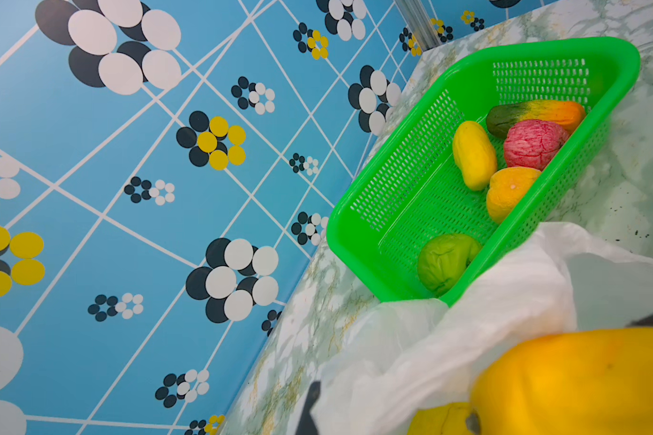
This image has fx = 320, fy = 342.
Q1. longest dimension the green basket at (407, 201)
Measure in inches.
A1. My estimate is 14.5 inches.

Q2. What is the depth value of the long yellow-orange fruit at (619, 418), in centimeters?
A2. The long yellow-orange fruit at (619, 418) sits about 8.8 centimeters away.

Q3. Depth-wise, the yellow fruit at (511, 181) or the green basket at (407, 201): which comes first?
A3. The yellow fruit is nearer.

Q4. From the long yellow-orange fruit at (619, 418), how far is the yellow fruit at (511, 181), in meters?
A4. That's roughly 0.324 meters.

